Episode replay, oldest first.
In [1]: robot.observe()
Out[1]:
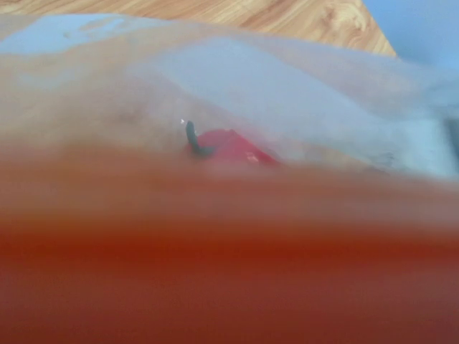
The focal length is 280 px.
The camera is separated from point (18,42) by 16.6 cm.
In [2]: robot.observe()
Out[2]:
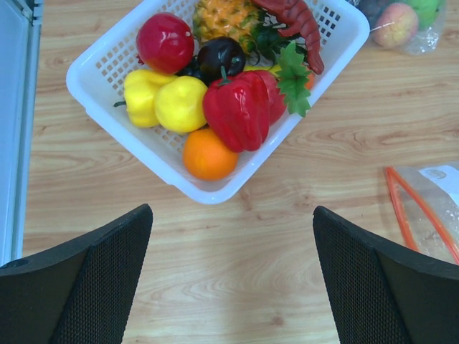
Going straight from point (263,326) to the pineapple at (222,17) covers 42.4 cm.
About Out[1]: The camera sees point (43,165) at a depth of 15.9 cm.
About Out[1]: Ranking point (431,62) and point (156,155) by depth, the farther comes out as point (431,62).
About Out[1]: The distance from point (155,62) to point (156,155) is 7.3 cm.
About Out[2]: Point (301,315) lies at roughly 37.9 cm from the camera.
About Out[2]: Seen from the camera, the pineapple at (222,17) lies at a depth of 38.1 cm.
